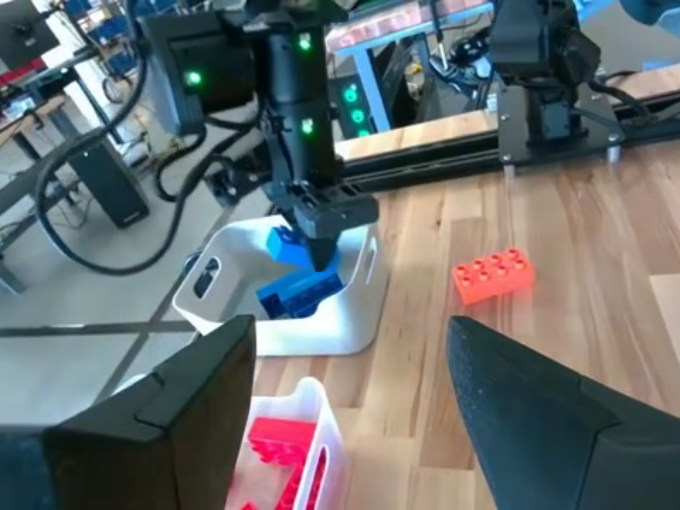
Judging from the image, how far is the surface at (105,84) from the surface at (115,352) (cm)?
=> About 313.3 centimetres
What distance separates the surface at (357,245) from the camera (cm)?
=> About 48.4 centimetres
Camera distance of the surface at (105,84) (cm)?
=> About 410.0 centimetres
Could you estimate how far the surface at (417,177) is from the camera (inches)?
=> About 23.4 inches
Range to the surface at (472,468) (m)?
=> About 0.309 metres
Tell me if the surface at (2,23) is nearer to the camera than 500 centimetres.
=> Yes
